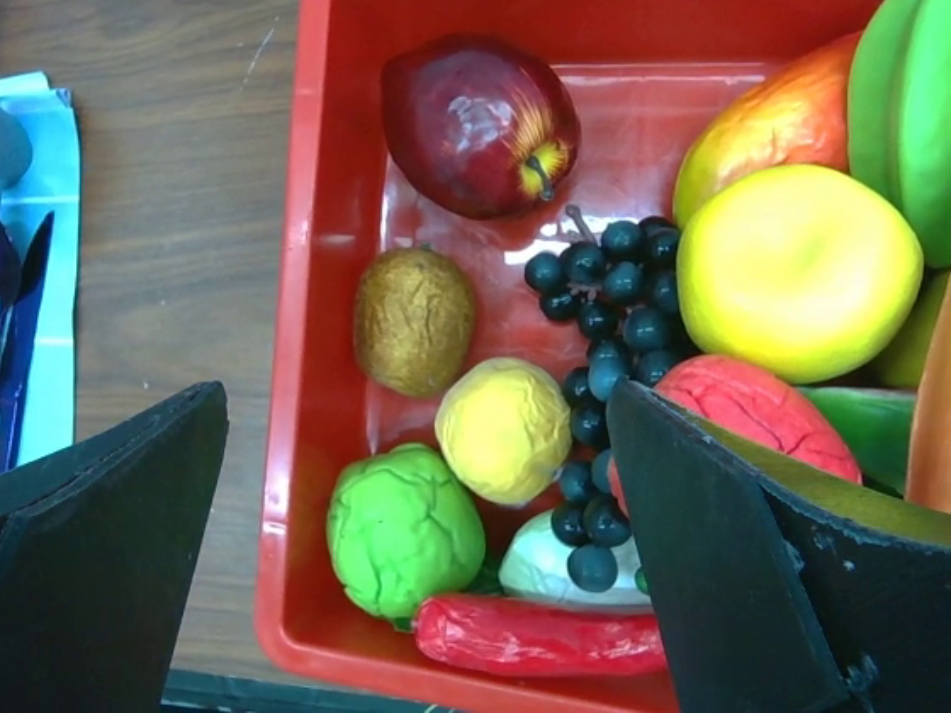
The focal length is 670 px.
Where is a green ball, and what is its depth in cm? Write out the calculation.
Pixel: (405, 527)
Opposite edges: (333, 564), (469, 496)
Apparent size = sqrt((469 - 333)^2 + (564 - 496)^2) = 152 px
Real size ≈ 6.3 cm
Distance from the camera = focal length * real size / apparent size = 670 * 6.3 / 152 = 27.8 cm
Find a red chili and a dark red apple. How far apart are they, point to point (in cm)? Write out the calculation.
Red chili: at (496, 635), depth ≈ 23.9 cm
Dark red apple: at (481, 117), depth ≈ 25.3 cm
Difference in the image plane ≈ 19.0 cm
Depth difference = 25.3 - 23.9 = 1.4 cm
Distance = sqrt(difference in the image plane^2 + depth difference^2) = sqrt(19.0^2 + 1.4^2) = 19.1 cm
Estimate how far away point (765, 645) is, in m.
0.083
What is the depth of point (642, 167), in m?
0.311
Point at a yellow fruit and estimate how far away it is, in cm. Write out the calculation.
Pixel: (503, 416)
Opposite edges: (459, 477), (554, 382)
Apparent size = sqrt((554 - 459)^2 + (477 - 382)^2) = 134 px
Real size ≈ 5.5 cm
Distance from the camera = focal length * real size / apparent size = 670 * 5.5 / 134 = 27.5 cm
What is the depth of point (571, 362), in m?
0.315
